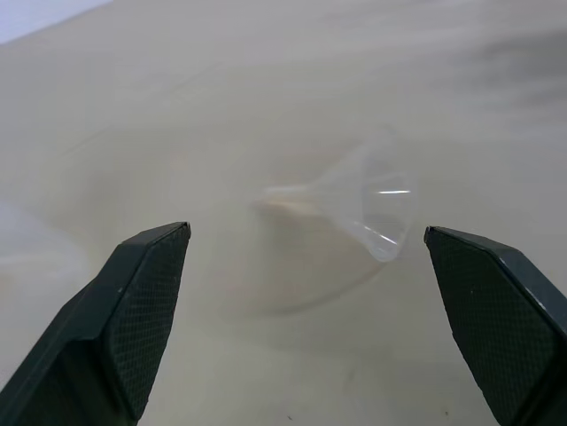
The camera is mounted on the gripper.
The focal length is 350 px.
Prompt: Give the depth of the spot at pixel <480, 240> relative to the camera. Use mm.
Response: Approximately 81 mm.

Prompt: How much farther away does the spot at pixel <287, 227> sit than the spot at pixel <151, 267>? Use mm.
Response: Approximately 107 mm.

Prompt: camera distance: the spot at pixel <475, 360> less than the spot at pixel <279, 239>?
Response: Yes.

Prompt: Distance between the spot at pixel <151, 267> and the spot at pixel <279, 239> please
Use mm.
Response: Approximately 106 mm.

Prompt: For this image, determine the depth of the spot at pixel <98, 279>. Use mm.
Response: Approximately 65 mm.

